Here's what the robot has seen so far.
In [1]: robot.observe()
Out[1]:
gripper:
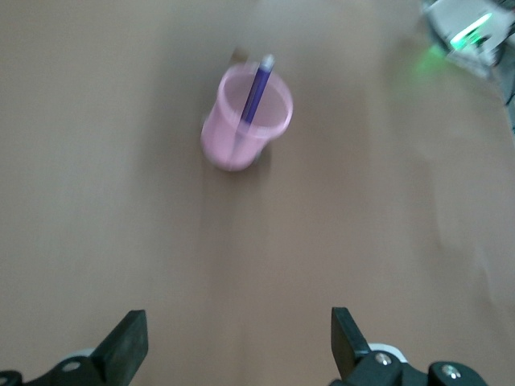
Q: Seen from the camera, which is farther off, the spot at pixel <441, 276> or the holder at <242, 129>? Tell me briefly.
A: It's the spot at pixel <441, 276>.
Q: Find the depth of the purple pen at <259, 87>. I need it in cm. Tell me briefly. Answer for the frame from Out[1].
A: Depth: 36.5 cm.
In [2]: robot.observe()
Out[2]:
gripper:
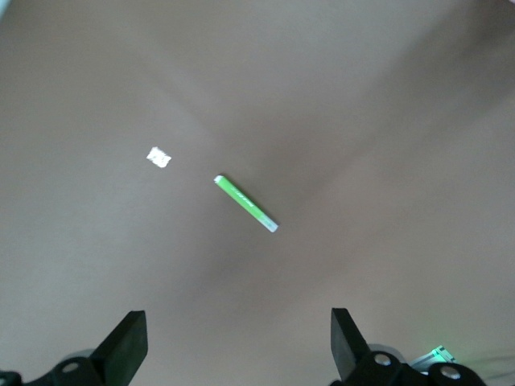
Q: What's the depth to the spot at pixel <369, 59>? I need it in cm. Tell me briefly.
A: 42.4 cm from the camera.
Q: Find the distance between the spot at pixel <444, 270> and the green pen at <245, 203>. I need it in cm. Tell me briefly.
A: Looks like 36.9 cm.
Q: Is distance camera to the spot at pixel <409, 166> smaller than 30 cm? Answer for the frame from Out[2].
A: No
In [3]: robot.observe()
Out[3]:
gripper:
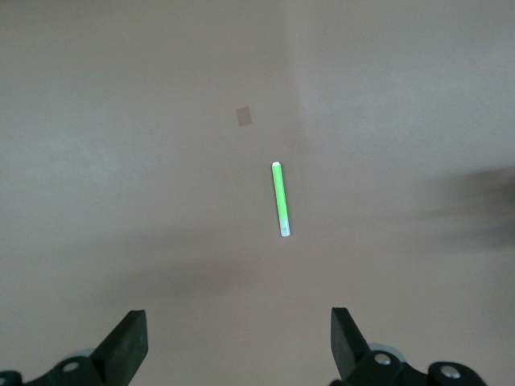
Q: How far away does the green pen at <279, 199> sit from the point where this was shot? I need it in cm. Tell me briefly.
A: Depth: 55.4 cm.
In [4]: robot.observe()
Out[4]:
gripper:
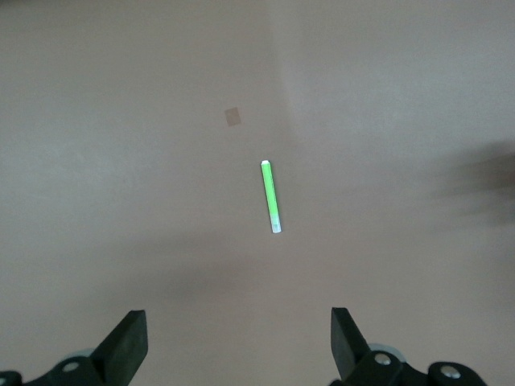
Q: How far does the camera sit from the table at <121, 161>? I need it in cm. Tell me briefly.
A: It's 57.8 cm away.
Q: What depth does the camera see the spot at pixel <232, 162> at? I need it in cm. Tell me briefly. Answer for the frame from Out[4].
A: 56.8 cm from the camera.
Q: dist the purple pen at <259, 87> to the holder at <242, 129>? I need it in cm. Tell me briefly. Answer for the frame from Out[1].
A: They're about 6.1 cm apart.
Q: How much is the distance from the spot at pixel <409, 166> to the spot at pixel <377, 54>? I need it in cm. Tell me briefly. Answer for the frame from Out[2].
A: That's roughly 17.3 cm.
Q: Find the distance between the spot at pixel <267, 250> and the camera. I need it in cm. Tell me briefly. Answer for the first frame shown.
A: Estimated at 41.0 cm.
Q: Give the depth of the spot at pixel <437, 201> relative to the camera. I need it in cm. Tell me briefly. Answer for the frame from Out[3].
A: Around 54.5 cm.
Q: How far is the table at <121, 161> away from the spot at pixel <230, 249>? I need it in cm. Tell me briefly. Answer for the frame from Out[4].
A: That's roughly 26.2 cm.
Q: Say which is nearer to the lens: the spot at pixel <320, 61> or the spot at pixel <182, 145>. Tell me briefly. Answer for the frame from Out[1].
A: the spot at pixel <182, 145>
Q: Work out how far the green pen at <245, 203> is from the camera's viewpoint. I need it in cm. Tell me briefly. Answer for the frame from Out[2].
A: Maybe 51.5 cm.
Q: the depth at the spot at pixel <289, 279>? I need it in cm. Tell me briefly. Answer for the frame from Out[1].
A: Maybe 40.9 cm.
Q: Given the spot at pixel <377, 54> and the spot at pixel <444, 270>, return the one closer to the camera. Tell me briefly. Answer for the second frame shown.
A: The spot at pixel <377, 54>.
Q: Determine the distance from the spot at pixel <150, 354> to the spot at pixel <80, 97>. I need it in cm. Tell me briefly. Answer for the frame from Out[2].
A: Estimated: 54.1 cm.
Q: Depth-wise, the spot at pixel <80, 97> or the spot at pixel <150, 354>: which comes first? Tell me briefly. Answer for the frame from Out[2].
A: The spot at pixel <80, 97>.
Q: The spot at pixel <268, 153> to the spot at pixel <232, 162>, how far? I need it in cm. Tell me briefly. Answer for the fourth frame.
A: Close to 6.7 cm.
